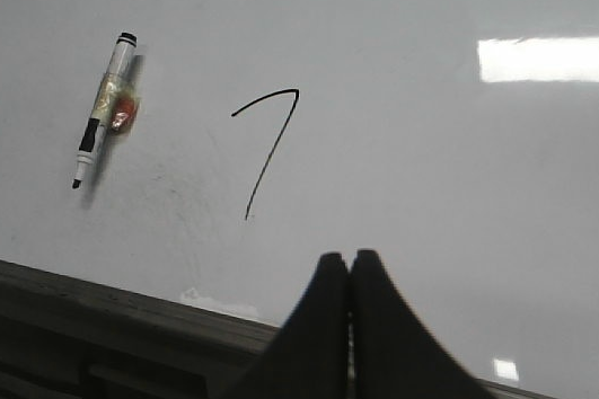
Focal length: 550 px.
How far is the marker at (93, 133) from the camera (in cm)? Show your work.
Real size ≈ 13.6 cm
Opposite edges: (73, 187), (131, 35)
Apparent size = sqrt((131 - 73)^2 + (187 - 35)^2) = 163 px
Depth = focal length * real size / apparent size = 550 * 13.6 / 163 = 45.9 cm
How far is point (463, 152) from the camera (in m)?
0.357
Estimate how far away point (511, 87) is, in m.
0.360
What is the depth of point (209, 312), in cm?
38.2
